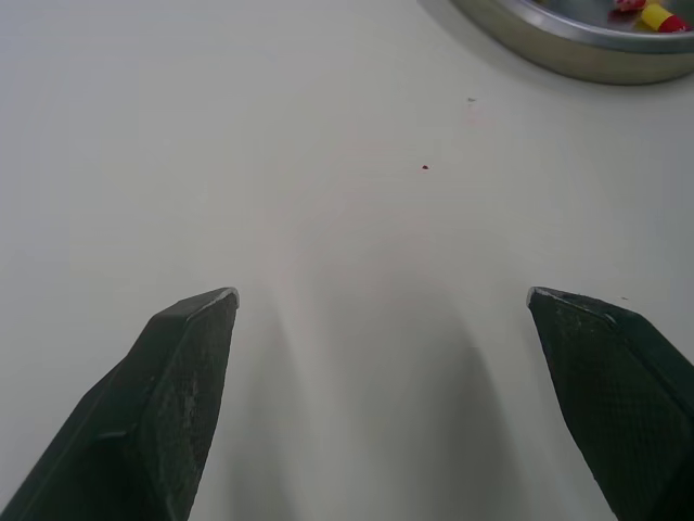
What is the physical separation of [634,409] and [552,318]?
28 millimetres

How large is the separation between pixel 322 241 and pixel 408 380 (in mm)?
50

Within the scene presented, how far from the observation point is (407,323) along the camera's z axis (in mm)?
123

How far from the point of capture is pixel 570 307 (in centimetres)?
8.4

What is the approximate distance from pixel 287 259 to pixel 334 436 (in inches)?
2.09

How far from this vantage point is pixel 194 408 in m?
0.072

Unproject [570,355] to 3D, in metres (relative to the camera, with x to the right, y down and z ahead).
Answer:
(0.043, 0.019, 0.083)

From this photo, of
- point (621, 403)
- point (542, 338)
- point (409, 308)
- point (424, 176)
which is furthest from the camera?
point (424, 176)

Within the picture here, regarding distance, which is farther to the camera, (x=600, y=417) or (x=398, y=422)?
(x=398, y=422)

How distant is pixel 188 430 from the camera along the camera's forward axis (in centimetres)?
6.9

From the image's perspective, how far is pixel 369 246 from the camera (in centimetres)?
13.4

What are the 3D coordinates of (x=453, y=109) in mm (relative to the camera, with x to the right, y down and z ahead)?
(39, -58, 161)

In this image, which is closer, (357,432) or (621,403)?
(621,403)

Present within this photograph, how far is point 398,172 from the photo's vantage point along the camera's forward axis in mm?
147

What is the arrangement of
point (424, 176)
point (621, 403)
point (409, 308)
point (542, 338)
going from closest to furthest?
point (621, 403)
point (542, 338)
point (409, 308)
point (424, 176)

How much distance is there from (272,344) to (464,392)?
54 mm

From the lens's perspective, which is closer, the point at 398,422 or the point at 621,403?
the point at 621,403

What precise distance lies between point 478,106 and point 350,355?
0.108m

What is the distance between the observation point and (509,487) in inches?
4.03

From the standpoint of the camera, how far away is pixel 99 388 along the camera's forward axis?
0.199ft

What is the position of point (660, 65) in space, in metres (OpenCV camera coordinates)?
(0.121, -0.076, 0.164)

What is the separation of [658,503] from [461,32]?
0.182 metres

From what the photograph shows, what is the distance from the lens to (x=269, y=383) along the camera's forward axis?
11.6 cm
